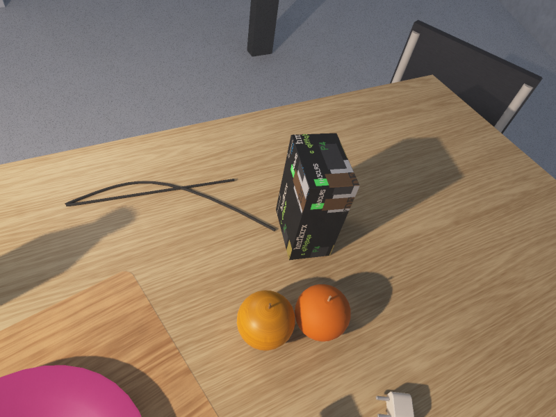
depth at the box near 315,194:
47.2cm.
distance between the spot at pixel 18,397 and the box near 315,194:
38.0cm.
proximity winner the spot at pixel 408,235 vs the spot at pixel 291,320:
The spot at pixel 291,320.
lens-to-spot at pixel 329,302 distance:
47.5cm.
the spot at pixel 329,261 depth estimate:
58.8cm.
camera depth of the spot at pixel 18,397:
41.6cm.
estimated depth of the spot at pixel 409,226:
65.0cm.
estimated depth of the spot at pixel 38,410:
41.6cm.
